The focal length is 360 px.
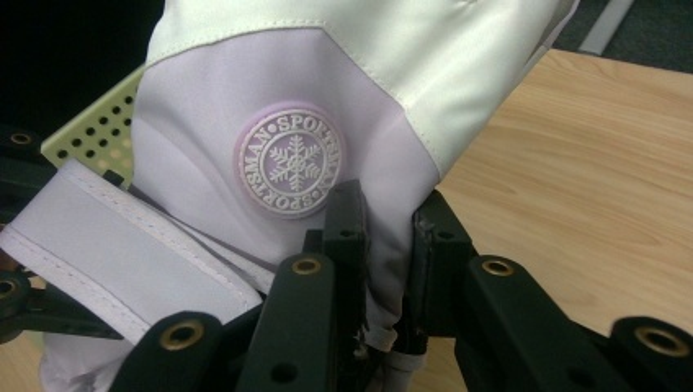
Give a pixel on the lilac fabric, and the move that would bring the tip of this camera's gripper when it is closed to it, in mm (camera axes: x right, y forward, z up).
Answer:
(389, 245), offset (2, -22, -6)

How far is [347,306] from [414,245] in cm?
2.4

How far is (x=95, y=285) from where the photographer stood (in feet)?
0.252

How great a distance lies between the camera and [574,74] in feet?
1.138

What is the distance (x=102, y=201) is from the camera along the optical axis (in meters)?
0.083

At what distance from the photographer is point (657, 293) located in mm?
230

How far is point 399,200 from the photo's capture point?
0.089 metres

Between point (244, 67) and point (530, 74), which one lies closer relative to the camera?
point (244, 67)

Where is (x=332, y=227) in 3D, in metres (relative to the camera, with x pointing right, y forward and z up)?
(-0.003, 0.077, -0.007)

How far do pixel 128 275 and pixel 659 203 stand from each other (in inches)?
13.19

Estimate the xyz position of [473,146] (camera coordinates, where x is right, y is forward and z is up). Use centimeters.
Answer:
(11.5, 32.0, 4.5)

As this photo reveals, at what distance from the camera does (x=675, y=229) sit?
24.9 centimetres

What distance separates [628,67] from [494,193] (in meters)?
0.198

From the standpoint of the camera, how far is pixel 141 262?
0.080 metres

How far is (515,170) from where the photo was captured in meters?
0.299

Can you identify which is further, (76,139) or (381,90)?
(76,139)

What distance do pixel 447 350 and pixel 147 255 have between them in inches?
8.21

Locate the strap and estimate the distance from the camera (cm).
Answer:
(105,245), 7.9 cm

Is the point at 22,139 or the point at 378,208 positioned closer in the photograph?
the point at 378,208

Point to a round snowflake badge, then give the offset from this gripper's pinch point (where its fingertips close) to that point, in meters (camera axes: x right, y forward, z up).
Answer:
[291,160], offset (-0.022, -0.026, 0.015)
